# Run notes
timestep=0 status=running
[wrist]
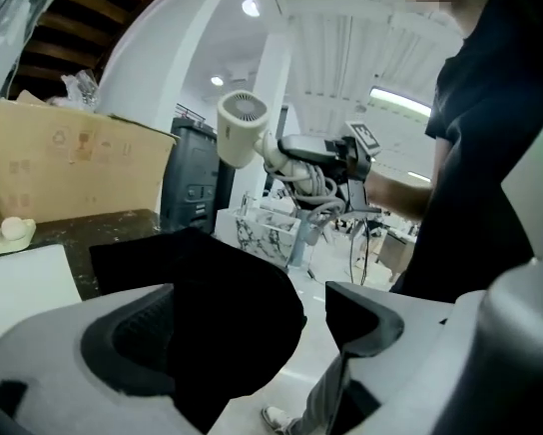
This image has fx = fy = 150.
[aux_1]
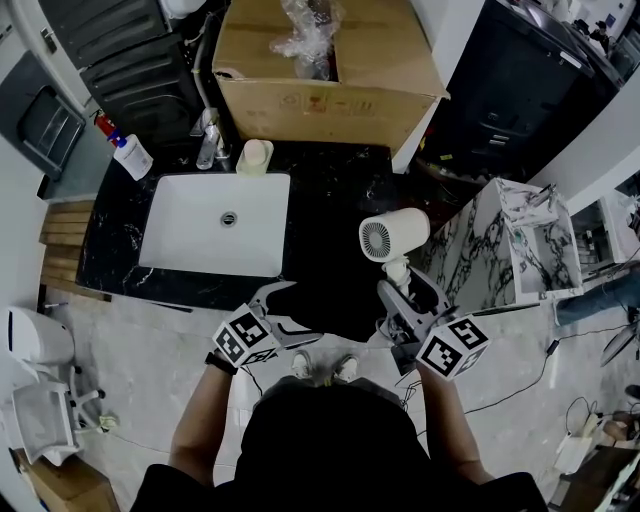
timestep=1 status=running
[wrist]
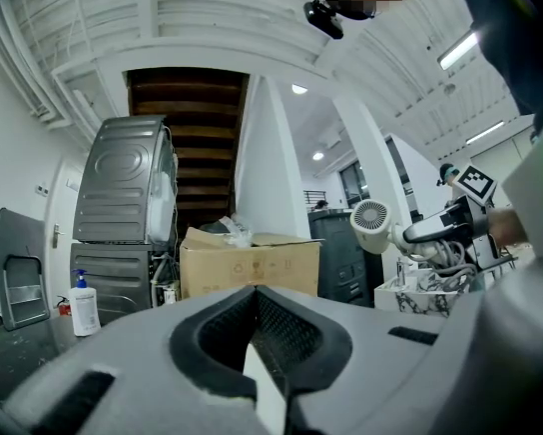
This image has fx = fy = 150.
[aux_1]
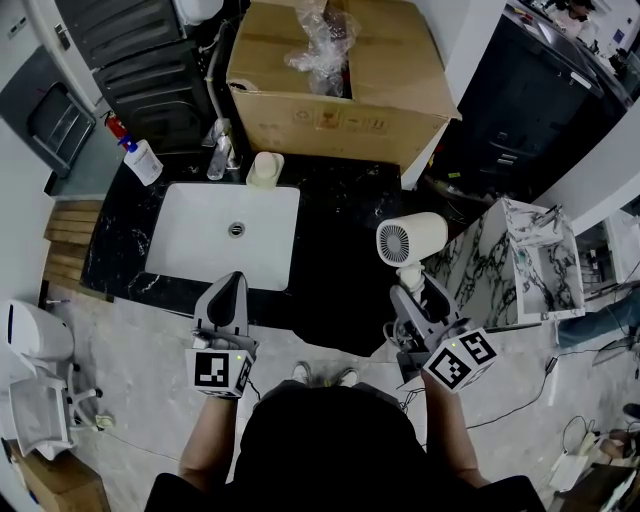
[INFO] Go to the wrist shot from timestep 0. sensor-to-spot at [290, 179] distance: 21.3 centimetres
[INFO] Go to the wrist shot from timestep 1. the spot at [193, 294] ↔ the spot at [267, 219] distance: 92.4 centimetres
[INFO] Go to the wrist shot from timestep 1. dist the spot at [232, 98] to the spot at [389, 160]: 173.9 centimetres
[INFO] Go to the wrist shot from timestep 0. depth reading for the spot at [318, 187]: 21.3 centimetres
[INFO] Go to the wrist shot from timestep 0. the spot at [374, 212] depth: 21.7 centimetres
